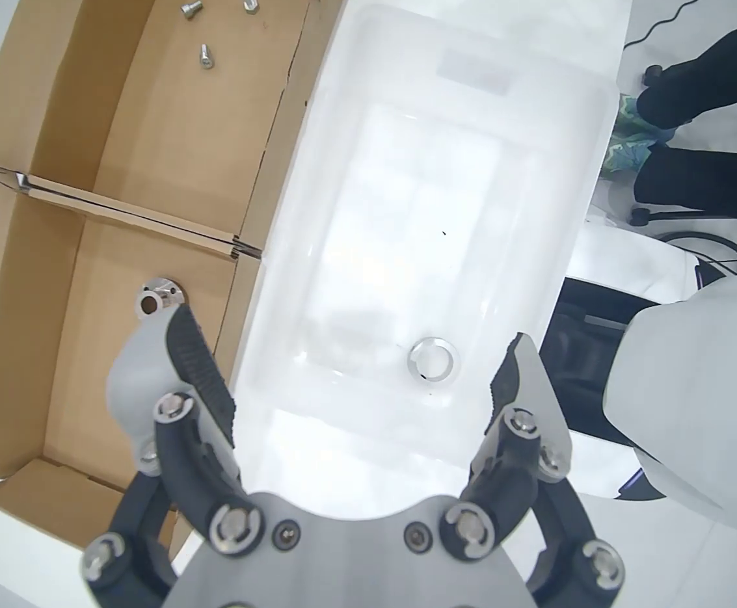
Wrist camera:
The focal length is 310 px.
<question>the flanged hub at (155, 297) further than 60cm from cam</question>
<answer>No.</answer>
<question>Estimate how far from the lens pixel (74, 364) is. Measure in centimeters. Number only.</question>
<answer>31.5</answer>
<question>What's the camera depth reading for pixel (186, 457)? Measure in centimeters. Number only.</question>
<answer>6.4</answer>
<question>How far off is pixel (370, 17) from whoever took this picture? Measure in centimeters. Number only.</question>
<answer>24.0</answer>
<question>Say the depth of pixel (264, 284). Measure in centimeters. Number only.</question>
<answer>31.5</answer>
